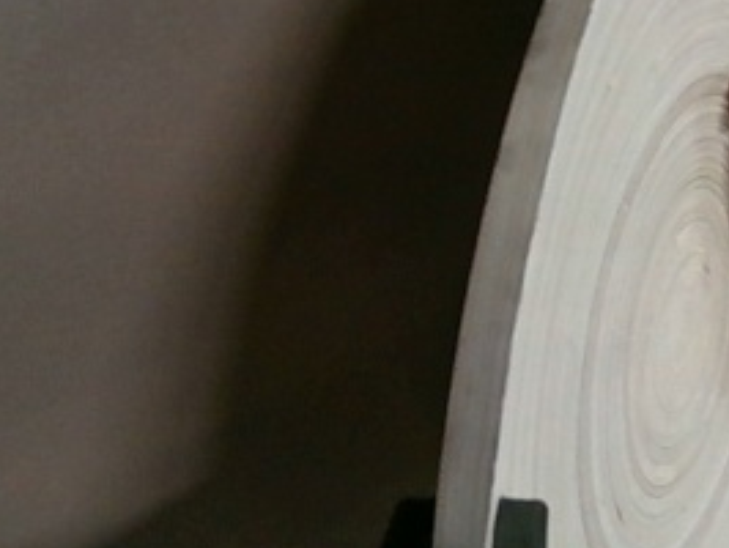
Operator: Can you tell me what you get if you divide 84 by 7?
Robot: 84 divided by 7 is 12.
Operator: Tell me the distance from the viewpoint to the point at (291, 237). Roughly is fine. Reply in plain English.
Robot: 16cm.
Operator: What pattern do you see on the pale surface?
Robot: Curved, concentric wood-grain rings
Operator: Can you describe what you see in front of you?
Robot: I see part of a pale, rounded object with wood-grain rings and a greyish rim on the right. A dark shadow runs beside it, and the rest of the view on the left is a plain, blurry brownish-grey surface. Two dark tips, likely my gripper's fingers, show at the bottom edge.
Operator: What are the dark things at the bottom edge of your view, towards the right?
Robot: Probably my gripper's fingertips
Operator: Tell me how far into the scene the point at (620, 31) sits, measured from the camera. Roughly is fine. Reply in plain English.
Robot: About 18cm.
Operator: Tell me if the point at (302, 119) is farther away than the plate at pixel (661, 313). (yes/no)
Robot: no
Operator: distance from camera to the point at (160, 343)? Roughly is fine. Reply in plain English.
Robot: 15cm from the camera.
